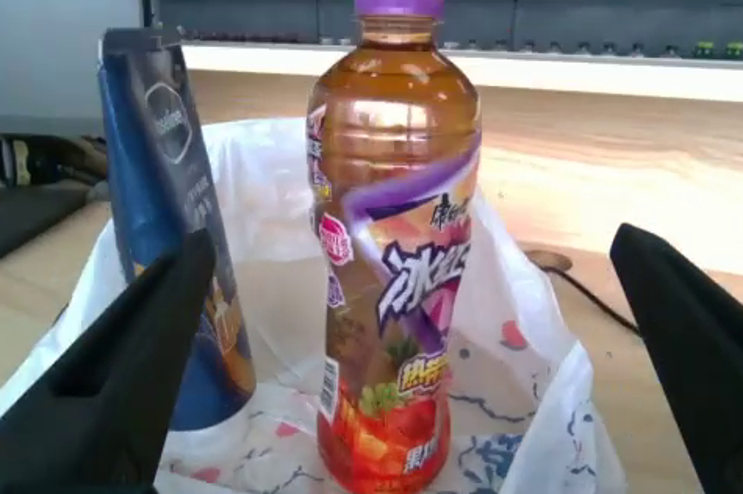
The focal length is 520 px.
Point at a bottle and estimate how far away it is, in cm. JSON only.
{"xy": [393, 105], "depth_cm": 16.3}
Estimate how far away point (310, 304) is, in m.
0.35
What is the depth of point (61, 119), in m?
0.46
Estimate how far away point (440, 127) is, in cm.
16.4
